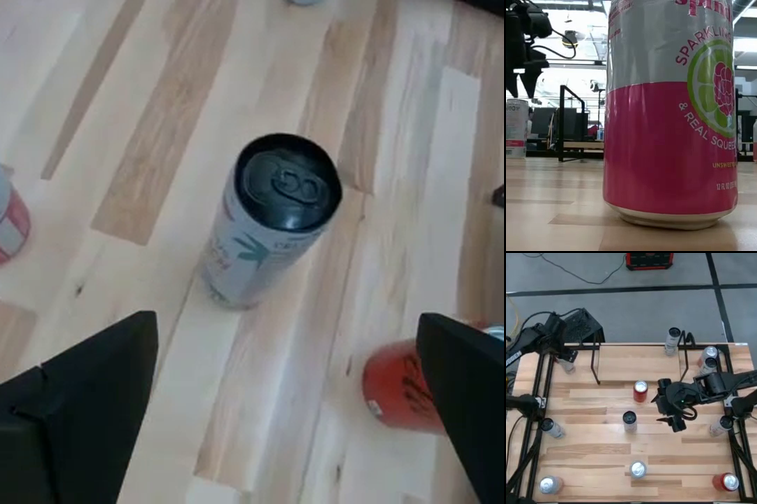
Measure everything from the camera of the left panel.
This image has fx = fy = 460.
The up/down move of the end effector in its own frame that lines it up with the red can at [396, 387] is 131 millimeters down.
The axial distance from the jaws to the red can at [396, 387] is 153 millimeters.
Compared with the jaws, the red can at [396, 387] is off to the right.
